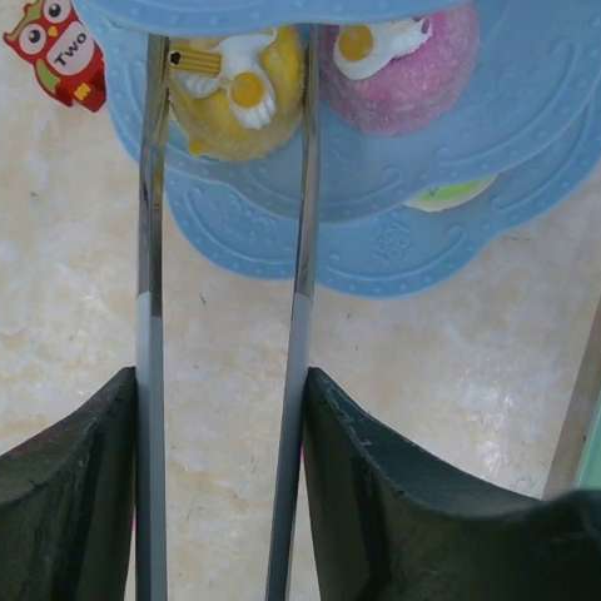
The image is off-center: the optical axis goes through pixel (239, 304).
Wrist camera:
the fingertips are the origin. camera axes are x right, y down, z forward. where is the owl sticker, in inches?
-4.2, -6.9, 6.5
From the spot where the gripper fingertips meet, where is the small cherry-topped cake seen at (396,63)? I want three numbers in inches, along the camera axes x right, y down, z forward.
2.0, -3.7, 0.6
